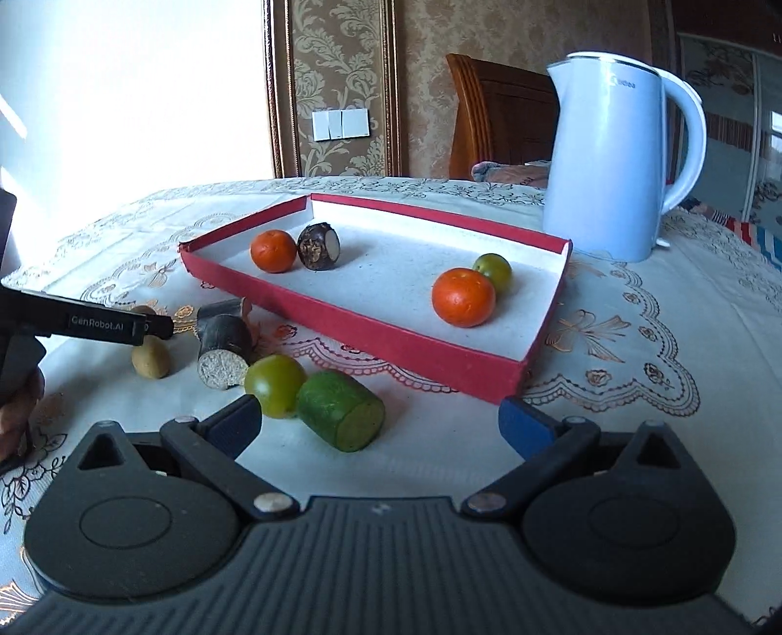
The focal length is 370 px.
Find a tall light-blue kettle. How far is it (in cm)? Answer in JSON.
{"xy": [609, 195], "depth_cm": 32.5}
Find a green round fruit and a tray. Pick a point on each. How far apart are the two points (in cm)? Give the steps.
Green round fruit: at (492, 265), depth ~ 26.0 cm
Tray: at (373, 303), depth ~ 27.8 cm
Offset across the image ~ 9.3 cm
Depth offset = 27.8 - 26.0 = 1.8 cm
Total distance = sqrt(offset across the image**2 + depth offset**2) = sqrt(9.3**2 + 1.8**2) = 9.5 cm
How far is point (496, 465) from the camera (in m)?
0.15
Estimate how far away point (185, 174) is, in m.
0.91
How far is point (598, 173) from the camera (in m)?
0.32
